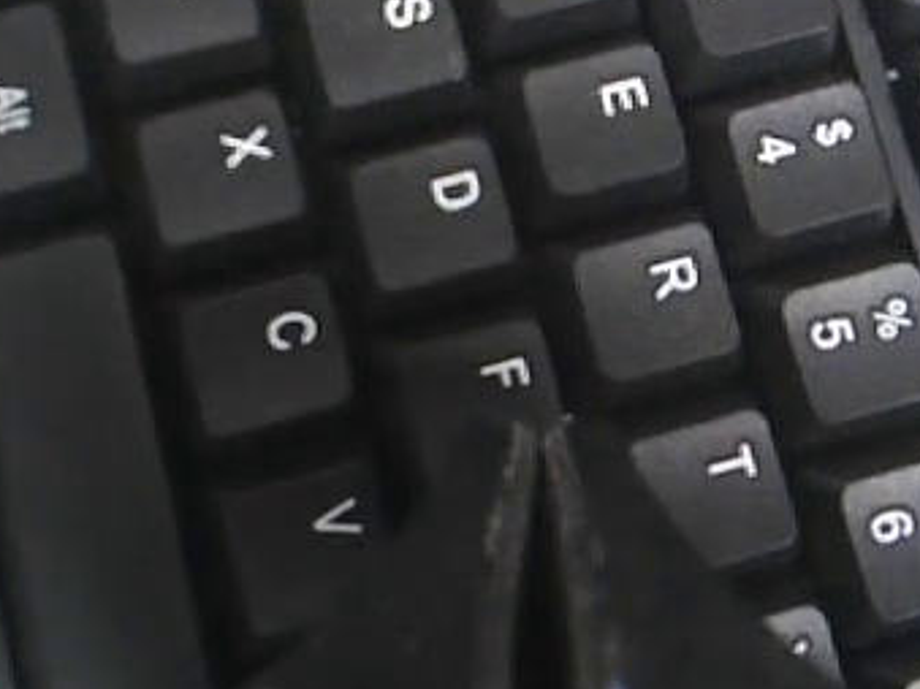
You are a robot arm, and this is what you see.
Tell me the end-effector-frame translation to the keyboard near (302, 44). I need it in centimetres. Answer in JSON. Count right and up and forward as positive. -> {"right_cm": -2.3, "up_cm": 4.3, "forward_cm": 3.1}
